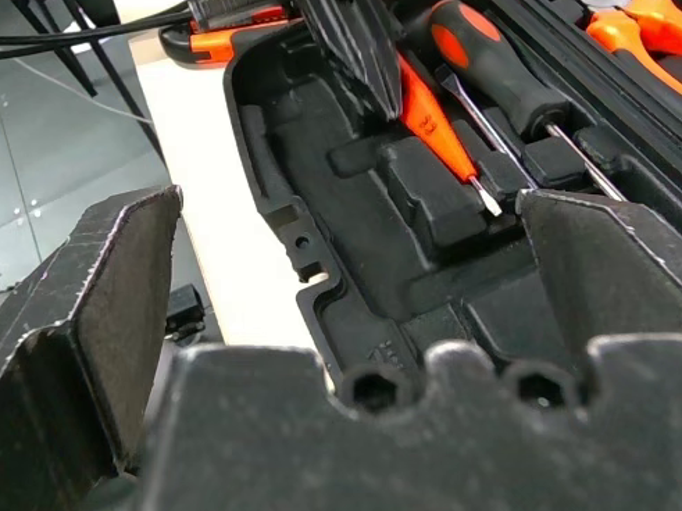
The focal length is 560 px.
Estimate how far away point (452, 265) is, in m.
0.204
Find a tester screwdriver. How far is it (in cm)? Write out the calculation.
Pixel: (470, 43)
Edge pixels: (510, 122), (546, 87)
Apparent size = √((546 - 510)² + (122 - 87)²) = 50 px
Physical size ≈ 2.0 cm
Distance = focal length · physical size / apparent size = 560 · 2.0 / 50 = 22.4 cm
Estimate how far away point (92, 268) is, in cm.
6.6
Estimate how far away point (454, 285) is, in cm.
19.8
